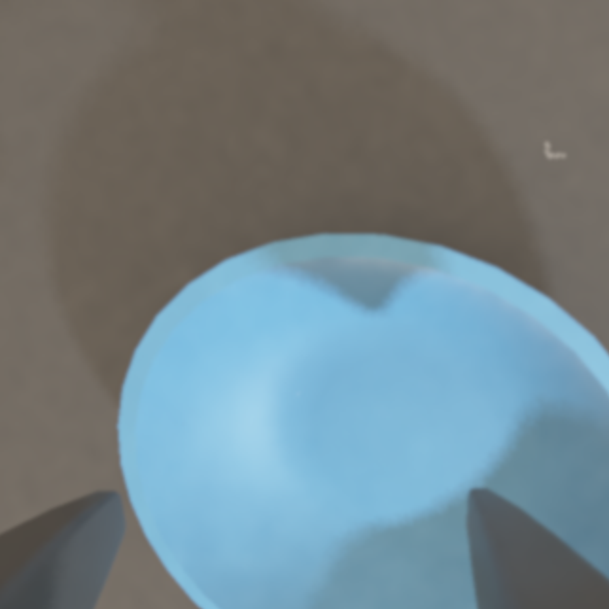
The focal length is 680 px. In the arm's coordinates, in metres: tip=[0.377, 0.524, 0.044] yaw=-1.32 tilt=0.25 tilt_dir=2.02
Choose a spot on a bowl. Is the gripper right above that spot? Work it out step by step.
Bowl: pixel (373, 447)
Going straight down, the gripper lands at: (356, 406)
Offset right in the picture ≈ 0.003 m
Offset up in the picture ≈ -0.008 m
Picture right, in the arm's axes = (cos(yaw), sin(yaw)) = (cos(-1.32), sin(-1.32)) = (0.248, -0.969)
Picture up, in the arm's axes = (-sin(yaw), cos(yaw)) = (0.969, 0.248)
Move = offset right × picture right + offset up × picture up = 0.003 × (0.248, -0.969) + (-0.008) × (0.969, 0.248) = (-0.007, -0.005) m
Target = tip + move = (0.377, 0.524) + (-0.007, -0.005) = (0.370, 0.519) m
Distance to move = √((-0.007)² + (-0.005)²) = 0.009 m
Lined up (within 0.02 m)? 0.009 < 0.02, so yes
